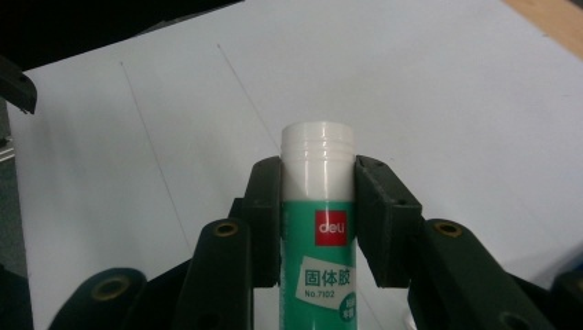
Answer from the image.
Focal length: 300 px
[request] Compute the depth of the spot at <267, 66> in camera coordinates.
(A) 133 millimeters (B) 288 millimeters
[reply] (B)
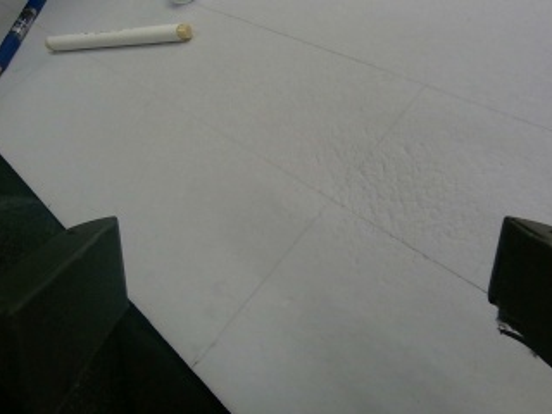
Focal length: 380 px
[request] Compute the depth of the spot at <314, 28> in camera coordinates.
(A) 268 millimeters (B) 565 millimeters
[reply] (A)
